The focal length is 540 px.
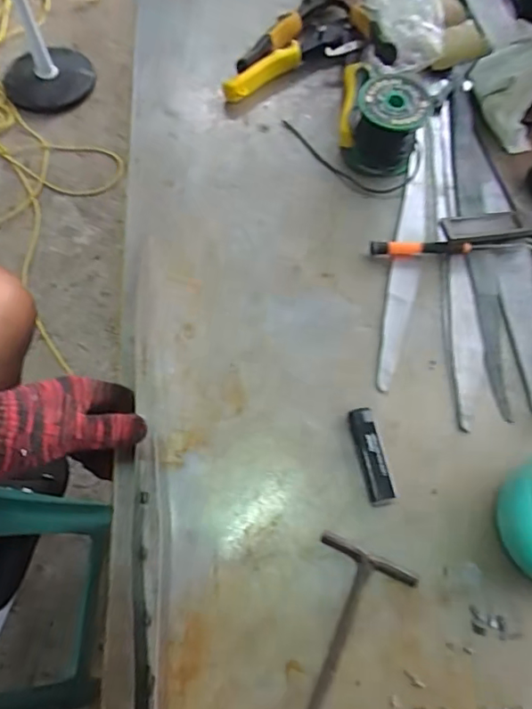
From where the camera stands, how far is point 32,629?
3.558 ft

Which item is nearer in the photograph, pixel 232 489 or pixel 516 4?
pixel 232 489

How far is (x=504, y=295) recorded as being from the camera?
19.79 inches

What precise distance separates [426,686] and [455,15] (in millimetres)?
709

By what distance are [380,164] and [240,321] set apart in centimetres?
23.0

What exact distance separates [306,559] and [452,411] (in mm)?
180

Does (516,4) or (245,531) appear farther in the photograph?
(516,4)

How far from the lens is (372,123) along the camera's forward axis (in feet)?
1.763

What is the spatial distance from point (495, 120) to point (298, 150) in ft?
0.706

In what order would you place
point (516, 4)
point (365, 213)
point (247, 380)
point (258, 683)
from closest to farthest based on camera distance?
1. point (258, 683)
2. point (247, 380)
3. point (365, 213)
4. point (516, 4)

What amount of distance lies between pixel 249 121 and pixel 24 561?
0.746 m

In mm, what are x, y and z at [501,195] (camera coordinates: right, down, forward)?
(240, -162, 548)

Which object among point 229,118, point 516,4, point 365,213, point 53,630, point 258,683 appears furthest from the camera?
point 53,630

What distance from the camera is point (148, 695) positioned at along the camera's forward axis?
377 millimetres

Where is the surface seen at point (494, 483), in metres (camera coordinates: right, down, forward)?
(0.188, 0.106, 0.437)

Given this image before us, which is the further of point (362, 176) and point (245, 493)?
point (362, 176)

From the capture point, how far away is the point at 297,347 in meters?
0.493

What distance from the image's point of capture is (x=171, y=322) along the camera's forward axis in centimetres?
49.7

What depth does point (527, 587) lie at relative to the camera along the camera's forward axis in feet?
1.332

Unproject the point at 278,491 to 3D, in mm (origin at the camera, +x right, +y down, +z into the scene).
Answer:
(10, 112, 435)

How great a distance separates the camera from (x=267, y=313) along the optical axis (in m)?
0.507

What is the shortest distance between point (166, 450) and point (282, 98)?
421 millimetres

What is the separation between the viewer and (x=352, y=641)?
390 mm
